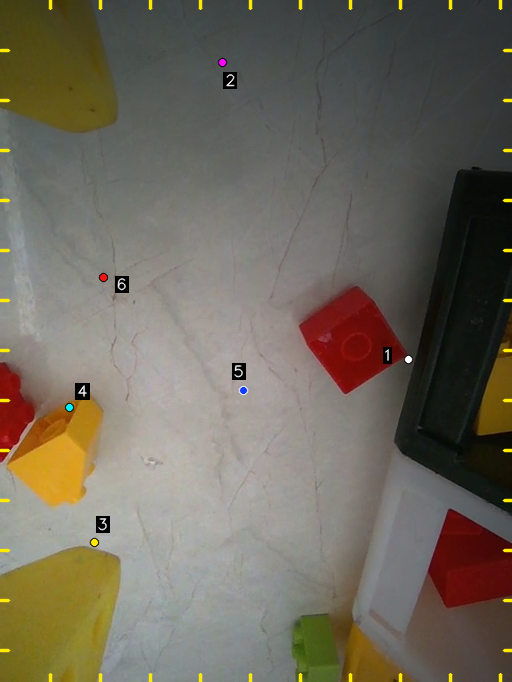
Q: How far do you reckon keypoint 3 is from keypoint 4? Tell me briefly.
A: About 9.3 cm.
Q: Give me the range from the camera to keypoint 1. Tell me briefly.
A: About 20.4 cm.
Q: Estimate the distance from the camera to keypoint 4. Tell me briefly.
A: 19.6 cm from the camera.
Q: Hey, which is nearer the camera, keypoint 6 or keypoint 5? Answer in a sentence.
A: I'd say keypoint 6.
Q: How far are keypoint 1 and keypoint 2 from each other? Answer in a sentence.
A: My estimate is 15.0 cm.
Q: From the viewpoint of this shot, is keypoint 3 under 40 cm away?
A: yes
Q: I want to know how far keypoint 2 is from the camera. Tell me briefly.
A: Roughly 14.8 cm.
